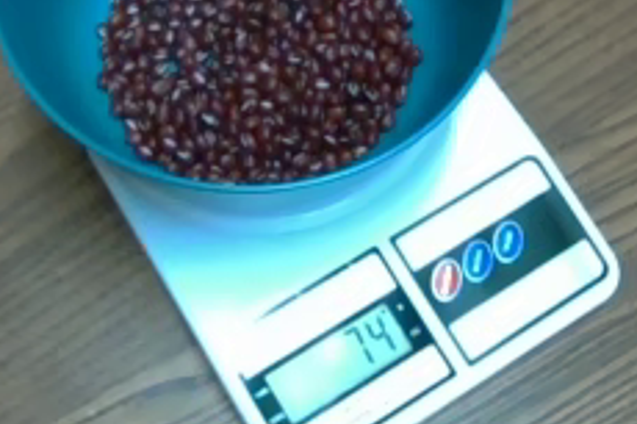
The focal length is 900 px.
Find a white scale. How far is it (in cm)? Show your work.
Position in the image: (375, 284)
Endpoints: (194, 332), (533, 136)
Apparent size = sqrt((533 - 194)**2 + (332 - 136)**2) = 392 px
Real size ~ 15.0 cm
Depth = focal length * real size / apparent size = 900 * 15.0 / 392 = 34.4 cm
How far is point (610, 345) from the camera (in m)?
0.350
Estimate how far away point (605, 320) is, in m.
0.354
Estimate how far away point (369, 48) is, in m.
0.333
